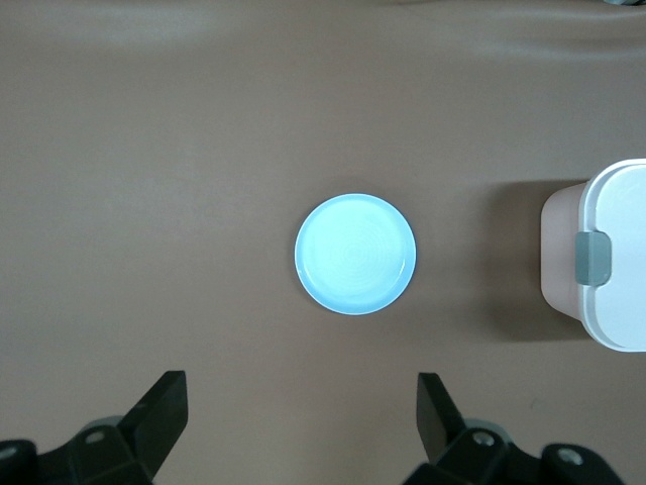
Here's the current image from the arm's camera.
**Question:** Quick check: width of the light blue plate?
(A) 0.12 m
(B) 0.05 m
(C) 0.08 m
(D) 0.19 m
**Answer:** (D) 0.19 m

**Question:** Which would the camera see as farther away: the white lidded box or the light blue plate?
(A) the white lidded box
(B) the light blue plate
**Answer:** (B) the light blue plate

